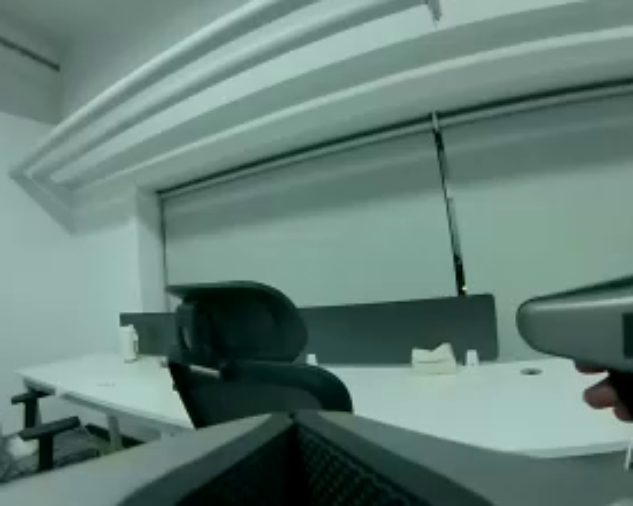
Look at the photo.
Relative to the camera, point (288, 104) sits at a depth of 155.5 cm.
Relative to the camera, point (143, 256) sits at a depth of 198.5 cm.
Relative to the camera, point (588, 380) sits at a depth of 82.0 cm.
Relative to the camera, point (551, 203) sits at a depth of 128.7 cm.
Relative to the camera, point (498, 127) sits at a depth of 136.7 cm.
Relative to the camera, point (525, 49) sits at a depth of 115.1 cm.
